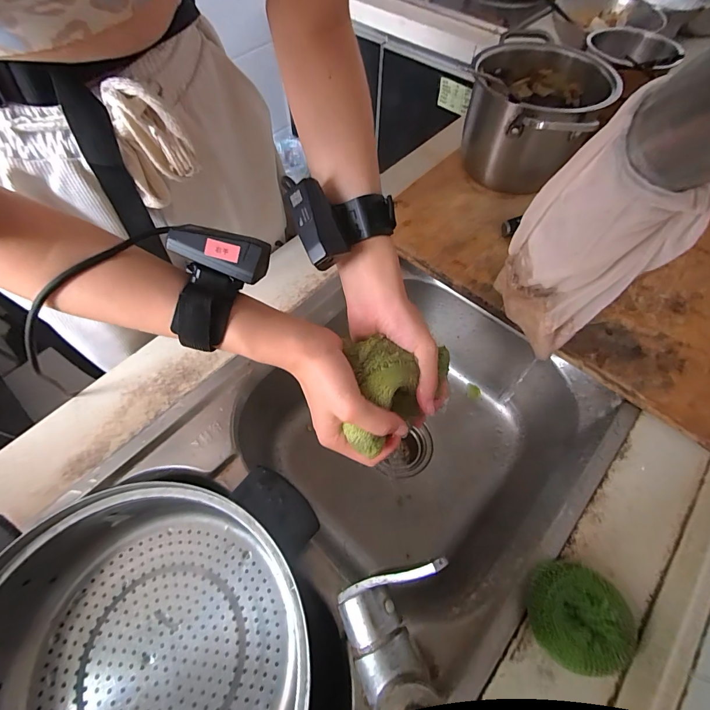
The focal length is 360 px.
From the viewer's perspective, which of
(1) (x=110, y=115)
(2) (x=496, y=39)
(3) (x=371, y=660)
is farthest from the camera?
(2) (x=496, y=39)

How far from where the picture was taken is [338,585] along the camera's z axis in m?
0.350

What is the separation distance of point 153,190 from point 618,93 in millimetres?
574

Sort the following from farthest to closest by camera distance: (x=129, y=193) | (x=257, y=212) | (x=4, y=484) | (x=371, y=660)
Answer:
(x=257, y=212) → (x=4, y=484) → (x=129, y=193) → (x=371, y=660)

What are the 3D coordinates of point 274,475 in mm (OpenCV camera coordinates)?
(-81, 123, 367)

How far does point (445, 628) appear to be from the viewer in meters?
0.329

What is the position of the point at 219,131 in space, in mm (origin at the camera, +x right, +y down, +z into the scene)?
(-145, -240, 388)

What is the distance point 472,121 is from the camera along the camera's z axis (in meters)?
0.546

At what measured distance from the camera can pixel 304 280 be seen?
20.46 inches

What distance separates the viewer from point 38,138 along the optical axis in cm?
29.4

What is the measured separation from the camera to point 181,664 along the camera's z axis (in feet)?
1.135

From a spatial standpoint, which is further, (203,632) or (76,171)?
(203,632)

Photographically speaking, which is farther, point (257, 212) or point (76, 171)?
point (257, 212)

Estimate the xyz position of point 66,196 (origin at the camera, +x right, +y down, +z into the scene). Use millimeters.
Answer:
(-260, -143, 325)

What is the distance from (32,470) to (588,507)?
58.3cm

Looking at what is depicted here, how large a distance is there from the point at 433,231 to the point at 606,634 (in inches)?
18.99

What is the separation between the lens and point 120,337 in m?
0.450

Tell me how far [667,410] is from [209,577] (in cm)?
53.2

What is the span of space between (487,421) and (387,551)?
0.259 m

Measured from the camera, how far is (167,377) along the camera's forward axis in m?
0.441

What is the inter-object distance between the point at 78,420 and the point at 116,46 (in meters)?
0.366

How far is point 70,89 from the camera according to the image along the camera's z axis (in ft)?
0.903
